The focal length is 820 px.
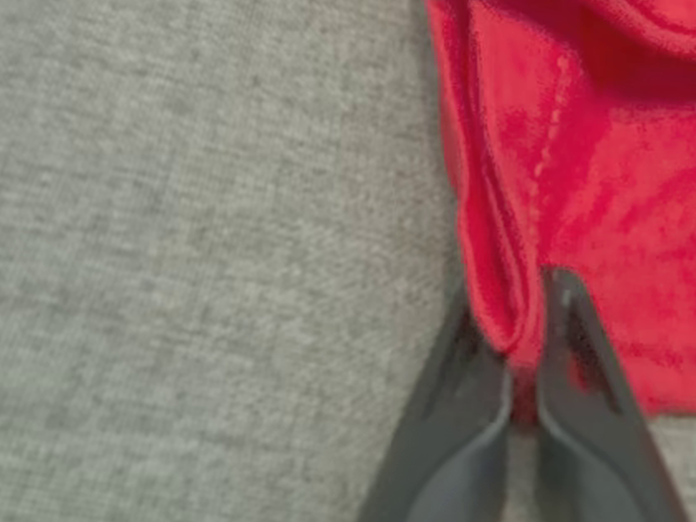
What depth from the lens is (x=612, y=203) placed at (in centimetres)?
10.3

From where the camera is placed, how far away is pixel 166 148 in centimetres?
10.1

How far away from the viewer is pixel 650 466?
70mm

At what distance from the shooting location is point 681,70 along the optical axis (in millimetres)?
112

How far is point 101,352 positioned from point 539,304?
0.046m

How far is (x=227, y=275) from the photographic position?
93 millimetres

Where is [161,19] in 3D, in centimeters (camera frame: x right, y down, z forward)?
(-2.3, -3.2, 11.1)

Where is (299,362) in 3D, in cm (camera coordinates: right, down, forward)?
(-0.5, 1.1, 8.9)

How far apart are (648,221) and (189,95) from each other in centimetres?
6.1

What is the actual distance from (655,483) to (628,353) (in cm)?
2.7

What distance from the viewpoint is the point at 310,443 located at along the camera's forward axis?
85 mm

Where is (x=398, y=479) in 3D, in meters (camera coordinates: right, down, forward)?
(0.005, 0.019, 0.072)

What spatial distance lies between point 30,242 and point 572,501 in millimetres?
62

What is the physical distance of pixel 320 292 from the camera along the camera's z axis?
9.3cm

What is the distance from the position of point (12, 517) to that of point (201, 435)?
0.058 ft

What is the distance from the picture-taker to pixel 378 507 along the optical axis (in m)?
0.070

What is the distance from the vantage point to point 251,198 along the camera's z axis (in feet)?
0.322

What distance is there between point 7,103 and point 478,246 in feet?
0.187
